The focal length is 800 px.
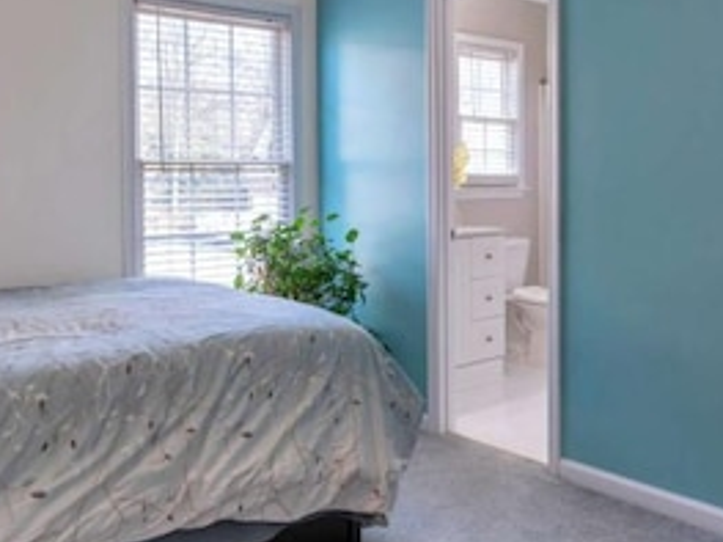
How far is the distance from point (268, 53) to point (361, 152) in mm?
729

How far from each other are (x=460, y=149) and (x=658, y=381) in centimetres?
229

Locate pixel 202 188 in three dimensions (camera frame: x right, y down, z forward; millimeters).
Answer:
(-790, -417, 3862)

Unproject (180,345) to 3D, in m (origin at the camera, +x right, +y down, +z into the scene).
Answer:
(-0.49, 0.19, 2.14)

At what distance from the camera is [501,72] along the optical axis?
5.39 metres

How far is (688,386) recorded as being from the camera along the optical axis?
281cm

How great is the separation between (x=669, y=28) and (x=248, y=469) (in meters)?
1.98

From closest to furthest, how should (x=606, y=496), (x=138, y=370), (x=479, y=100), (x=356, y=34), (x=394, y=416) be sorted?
1. (x=138, y=370)
2. (x=394, y=416)
3. (x=606, y=496)
4. (x=356, y=34)
5. (x=479, y=100)

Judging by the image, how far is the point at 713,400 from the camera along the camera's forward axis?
2756mm

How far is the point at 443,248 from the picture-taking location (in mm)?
3680

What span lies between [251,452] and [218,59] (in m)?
2.27

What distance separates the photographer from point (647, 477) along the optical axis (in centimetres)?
297

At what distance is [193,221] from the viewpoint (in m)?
3.86

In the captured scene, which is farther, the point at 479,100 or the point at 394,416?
the point at 479,100

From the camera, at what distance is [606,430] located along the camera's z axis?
307 centimetres

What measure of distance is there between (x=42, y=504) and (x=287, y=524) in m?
0.72

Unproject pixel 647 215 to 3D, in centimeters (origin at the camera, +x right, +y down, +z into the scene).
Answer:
(100, -21, 285)

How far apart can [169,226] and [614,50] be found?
213 cm

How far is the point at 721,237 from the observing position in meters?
2.67

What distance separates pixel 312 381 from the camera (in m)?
2.37

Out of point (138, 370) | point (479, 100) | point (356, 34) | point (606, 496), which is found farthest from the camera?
point (479, 100)

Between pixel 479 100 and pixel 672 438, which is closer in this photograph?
pixel 672 438

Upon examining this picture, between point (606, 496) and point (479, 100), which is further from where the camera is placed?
point (479, 100)
